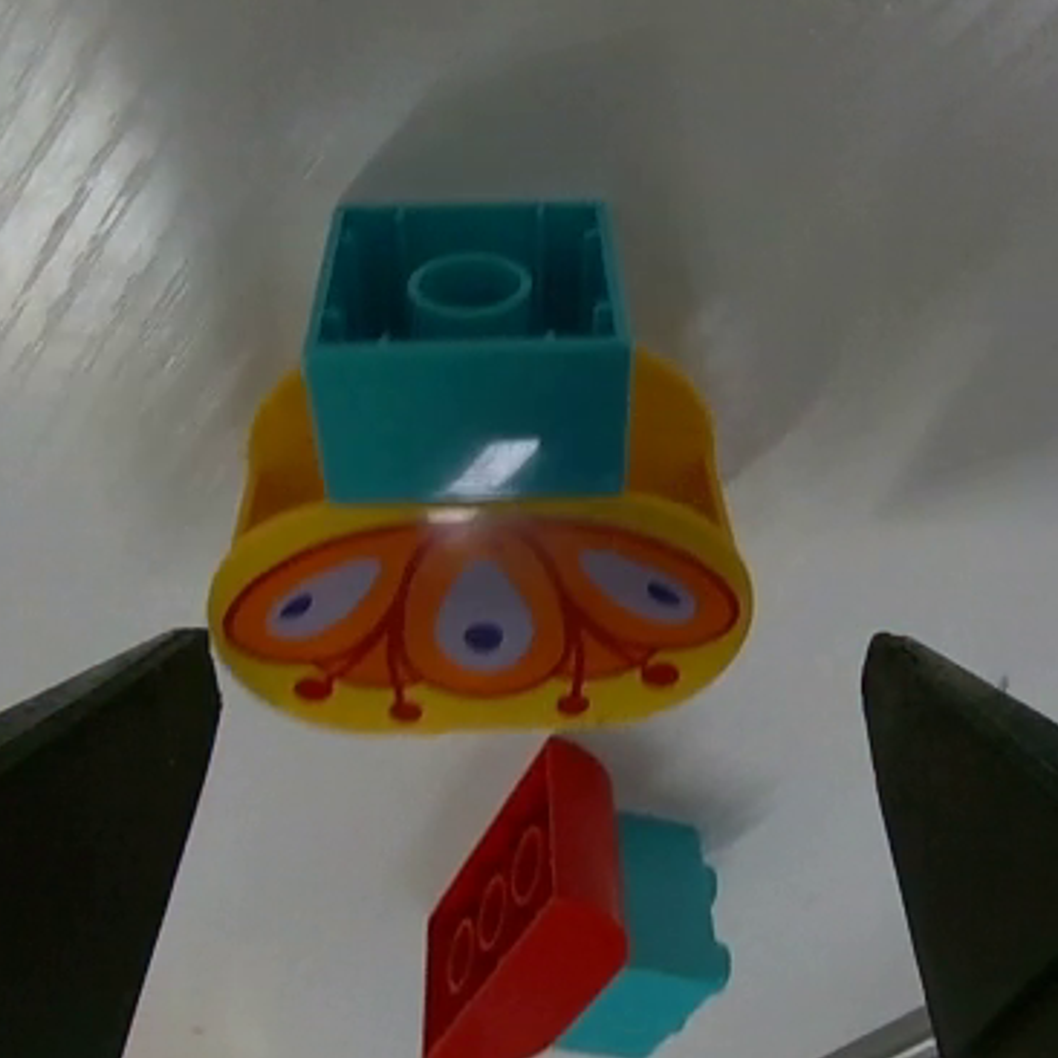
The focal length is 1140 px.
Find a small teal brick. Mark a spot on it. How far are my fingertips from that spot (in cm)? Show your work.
Where the fingertips would meet: pixel (535, 663), depth ≈ 14.9 cm
Small teal brick: pixel (469, 345), depth ≈ 10.9 cm
Forward = object depth - fingertip depth = 10.9 - 14.9 = -4.0 cm
Right of the fingertips ≈ -0.5 cm
Down from the fingertips ≈ -3.6 cm
Straight-line distance = √(forward² + right² + down²) = √((-4.0)² + (-0.5)² + (-3.6)²) = 5.4 cm
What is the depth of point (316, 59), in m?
0.120
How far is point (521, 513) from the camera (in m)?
0.121
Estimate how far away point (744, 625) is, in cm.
13.5
